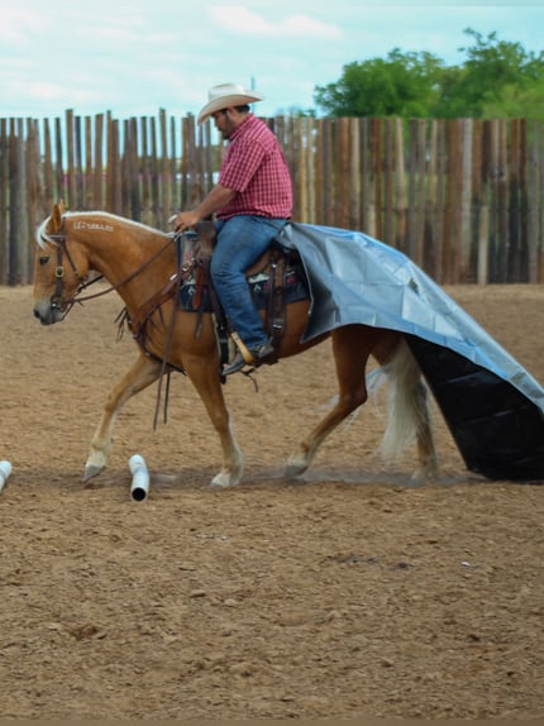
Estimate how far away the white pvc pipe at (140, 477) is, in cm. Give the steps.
Edges: (138, 454), (141, 501)
True size ≈ 26.5 cm
Size in the image = √((141 − 138)² + (501 − 454)²) = 47 px
Focal length ≈ 2510 px
Depth = focal length × true size ÷ size in the image = 2510 × 26.5 ÷ 47 = 1415.2 cm
